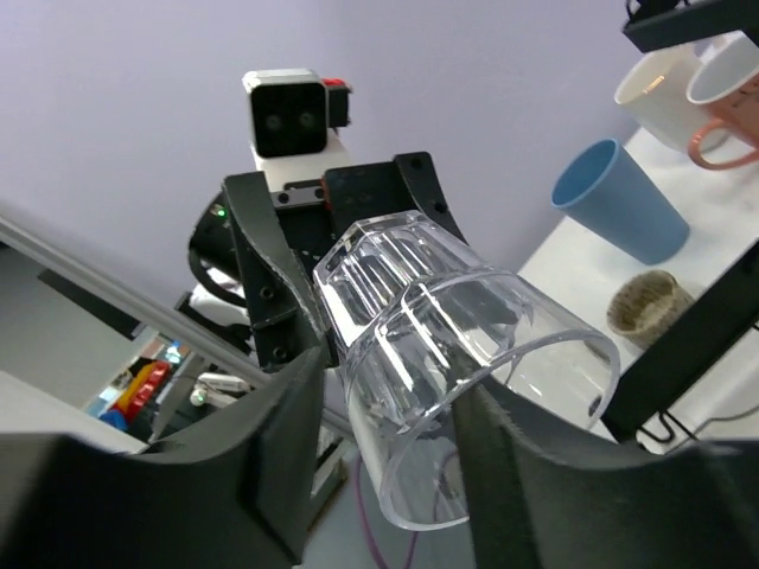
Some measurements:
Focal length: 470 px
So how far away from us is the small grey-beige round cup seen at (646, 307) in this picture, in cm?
46.1 centimeters

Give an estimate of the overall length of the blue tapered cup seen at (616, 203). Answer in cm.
14.3 centimeters

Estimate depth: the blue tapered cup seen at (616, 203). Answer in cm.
45.4 centimeters

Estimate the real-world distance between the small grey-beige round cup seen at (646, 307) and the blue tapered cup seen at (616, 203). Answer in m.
0.108 meters

